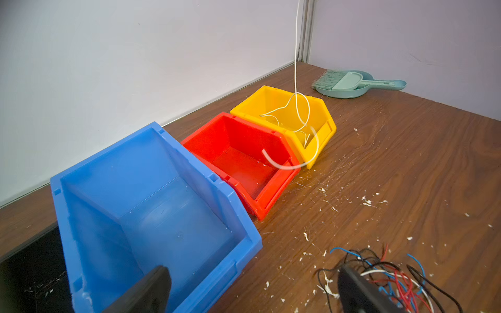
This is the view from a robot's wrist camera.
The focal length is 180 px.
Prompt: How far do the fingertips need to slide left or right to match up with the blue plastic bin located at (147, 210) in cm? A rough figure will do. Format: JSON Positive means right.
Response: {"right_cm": -19}

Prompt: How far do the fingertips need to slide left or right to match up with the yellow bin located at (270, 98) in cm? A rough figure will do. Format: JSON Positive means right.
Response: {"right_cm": 5}

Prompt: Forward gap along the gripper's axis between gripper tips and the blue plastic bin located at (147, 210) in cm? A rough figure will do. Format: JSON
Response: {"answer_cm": 19}

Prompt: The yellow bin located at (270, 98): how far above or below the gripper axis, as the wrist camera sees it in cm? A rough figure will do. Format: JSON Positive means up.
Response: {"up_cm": 4}

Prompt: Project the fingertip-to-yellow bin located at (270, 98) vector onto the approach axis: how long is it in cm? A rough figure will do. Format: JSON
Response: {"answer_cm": 38}

